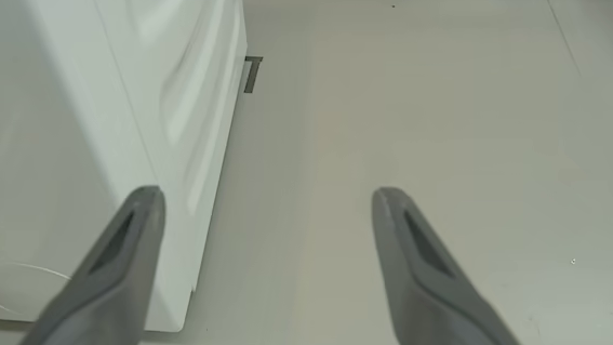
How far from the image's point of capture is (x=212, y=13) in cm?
59.9

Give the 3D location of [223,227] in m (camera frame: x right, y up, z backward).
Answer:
(-0.096, -0.060, -0.594)

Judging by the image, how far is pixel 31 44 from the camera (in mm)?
241

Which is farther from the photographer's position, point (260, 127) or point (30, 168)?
point (260, 127)

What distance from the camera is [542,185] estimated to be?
644 millimetres

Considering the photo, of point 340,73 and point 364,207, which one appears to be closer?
point 364,207

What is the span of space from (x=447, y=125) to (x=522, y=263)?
21.4 cm

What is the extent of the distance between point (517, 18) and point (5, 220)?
80.2 cm

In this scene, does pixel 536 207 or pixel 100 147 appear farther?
pixel 536 207

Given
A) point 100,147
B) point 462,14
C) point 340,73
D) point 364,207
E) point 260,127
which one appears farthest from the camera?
point 462,14

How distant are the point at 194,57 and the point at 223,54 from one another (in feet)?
0.473

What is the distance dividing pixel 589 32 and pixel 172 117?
0.690m

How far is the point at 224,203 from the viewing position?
61.9 cm

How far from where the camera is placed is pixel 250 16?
896 mm

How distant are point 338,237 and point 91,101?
357 millimetres

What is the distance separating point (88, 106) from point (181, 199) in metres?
0.194

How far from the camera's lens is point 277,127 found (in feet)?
2.334

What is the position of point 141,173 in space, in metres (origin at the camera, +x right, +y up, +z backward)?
(-0.118, 0.001, -0.363)

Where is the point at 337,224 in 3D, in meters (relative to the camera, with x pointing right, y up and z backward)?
(0.033, -0.056, -0.601)

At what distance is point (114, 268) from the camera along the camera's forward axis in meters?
0.084

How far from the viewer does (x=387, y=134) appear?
2.306 ft

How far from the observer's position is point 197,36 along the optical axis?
0.524 m

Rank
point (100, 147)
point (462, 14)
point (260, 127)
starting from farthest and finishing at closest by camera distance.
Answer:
1. point (462, 14)
2. point (260, 127)
3. point (100, 147)
